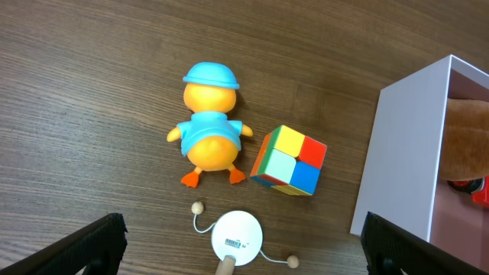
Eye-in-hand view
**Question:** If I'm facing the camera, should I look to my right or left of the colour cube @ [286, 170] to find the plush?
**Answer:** left

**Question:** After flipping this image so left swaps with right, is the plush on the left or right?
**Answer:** left

